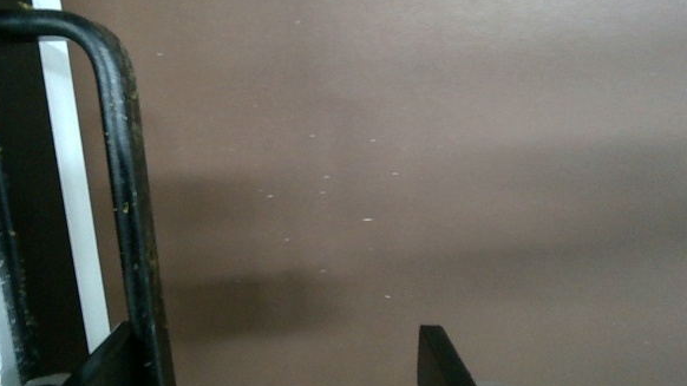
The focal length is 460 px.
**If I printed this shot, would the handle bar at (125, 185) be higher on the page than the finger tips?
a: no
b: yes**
b

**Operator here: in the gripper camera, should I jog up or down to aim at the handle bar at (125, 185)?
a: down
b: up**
b

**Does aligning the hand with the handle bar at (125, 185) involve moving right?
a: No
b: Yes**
a

